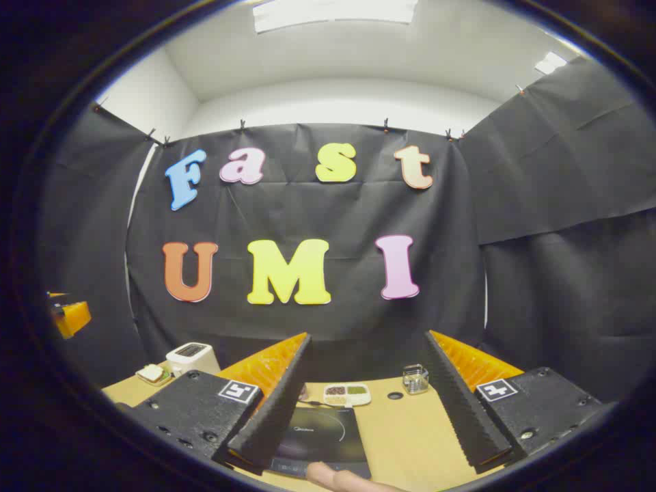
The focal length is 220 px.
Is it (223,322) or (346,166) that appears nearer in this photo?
(223,322)

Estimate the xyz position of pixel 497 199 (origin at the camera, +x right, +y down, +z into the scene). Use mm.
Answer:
(751, -248, 755)

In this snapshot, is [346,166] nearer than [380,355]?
No

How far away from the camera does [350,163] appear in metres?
1.050

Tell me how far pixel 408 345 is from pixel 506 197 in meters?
0.878

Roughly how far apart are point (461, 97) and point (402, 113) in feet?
3.903

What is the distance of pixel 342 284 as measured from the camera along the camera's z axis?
929 millimetres

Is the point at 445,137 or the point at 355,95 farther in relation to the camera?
the point at 355,95

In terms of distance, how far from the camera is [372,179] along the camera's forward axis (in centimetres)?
103.6

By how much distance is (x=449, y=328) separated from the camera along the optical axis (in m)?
0.832

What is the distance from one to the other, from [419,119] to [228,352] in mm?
1919

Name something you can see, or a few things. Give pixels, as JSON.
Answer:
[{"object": "toaster", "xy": [191, 357]}, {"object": "sandwich plate", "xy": [152, 373]}, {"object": "small glass jar", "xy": [415, 379]}, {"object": "black induction cooktop", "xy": [324, 434]}]

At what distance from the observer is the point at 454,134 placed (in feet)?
3.590

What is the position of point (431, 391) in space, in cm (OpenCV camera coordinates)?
(33.2, 58.1, 54.0)

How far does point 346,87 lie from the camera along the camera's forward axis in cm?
148.9

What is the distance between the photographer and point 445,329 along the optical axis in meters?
0.834

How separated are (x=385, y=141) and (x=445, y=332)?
119.2 cm

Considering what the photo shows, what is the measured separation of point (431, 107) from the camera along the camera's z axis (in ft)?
4.380
